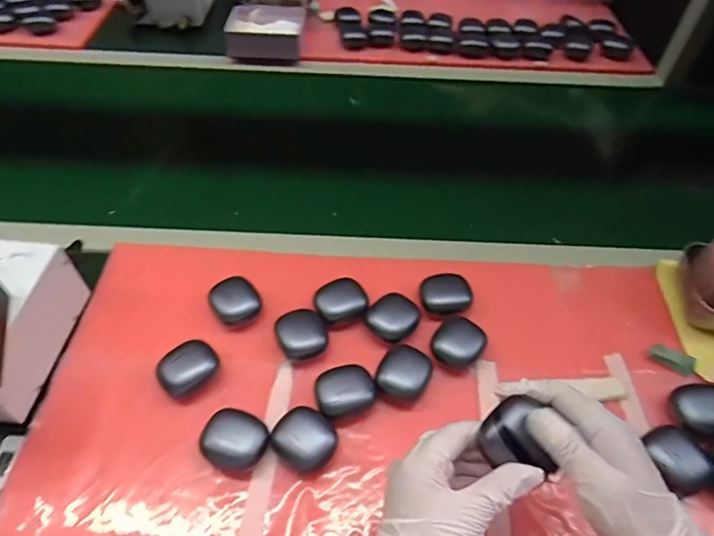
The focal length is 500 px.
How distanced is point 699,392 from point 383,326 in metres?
0.311

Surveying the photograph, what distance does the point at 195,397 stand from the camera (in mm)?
489

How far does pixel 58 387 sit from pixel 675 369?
2.065ft

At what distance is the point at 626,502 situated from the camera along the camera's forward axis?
0.297m

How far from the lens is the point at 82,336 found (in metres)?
0.532

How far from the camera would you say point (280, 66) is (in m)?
0.910

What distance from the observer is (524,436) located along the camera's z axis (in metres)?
0.326

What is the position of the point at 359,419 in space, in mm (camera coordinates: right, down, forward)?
(3, 143, 470)

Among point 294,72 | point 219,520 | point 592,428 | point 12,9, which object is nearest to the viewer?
point 592,428

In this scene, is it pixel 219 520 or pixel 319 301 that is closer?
pixel 219 520

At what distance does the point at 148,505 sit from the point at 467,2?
117.5cm

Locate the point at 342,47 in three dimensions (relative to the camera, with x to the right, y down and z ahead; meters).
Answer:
(-0.028, -0.408, 0.925)

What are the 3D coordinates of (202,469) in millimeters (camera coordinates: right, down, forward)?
(-138, 181, 447)

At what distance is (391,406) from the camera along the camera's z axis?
48.2 centimetres

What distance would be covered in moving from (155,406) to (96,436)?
0.057m

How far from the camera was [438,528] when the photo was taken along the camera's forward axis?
0.304 metres

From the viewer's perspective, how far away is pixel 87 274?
1.926ft

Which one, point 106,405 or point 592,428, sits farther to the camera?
point 106,405

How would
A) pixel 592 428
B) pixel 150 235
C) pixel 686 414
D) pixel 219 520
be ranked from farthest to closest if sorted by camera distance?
pixel 150 235 → pixel 686 414 → pixel 219 520 → pixel 592 428

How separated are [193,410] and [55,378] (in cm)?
15.0

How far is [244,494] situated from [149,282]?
0.869ft

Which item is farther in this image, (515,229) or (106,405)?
(515,229)

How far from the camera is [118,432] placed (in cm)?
47.2
